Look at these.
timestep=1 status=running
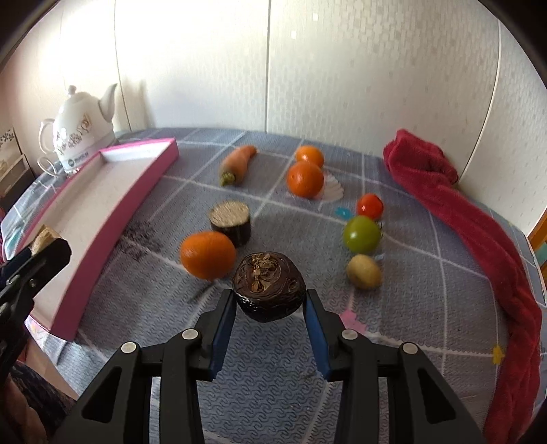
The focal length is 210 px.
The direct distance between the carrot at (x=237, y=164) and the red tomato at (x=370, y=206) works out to 0.15 m.
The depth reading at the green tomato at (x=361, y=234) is 0.16 m.
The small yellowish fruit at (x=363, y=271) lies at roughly 0.15 m from the camera.
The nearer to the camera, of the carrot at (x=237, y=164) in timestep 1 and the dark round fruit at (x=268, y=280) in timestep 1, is the dark round fruit.
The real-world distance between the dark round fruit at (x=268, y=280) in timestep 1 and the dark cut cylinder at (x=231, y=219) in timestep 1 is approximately 0.08 m.
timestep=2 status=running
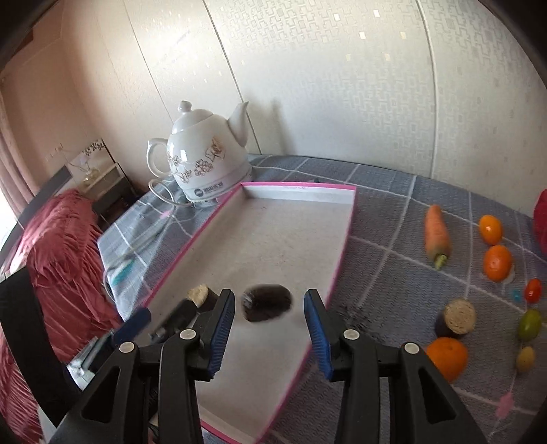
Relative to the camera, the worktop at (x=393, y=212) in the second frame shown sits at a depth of 0.24 m.
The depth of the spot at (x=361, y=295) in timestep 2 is 0.18 m.
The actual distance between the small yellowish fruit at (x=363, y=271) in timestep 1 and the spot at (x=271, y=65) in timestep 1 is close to 0.33 m.
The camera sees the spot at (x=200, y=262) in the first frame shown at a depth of 0.14 m.
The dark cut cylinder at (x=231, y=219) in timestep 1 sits 0.17 m from the camera.
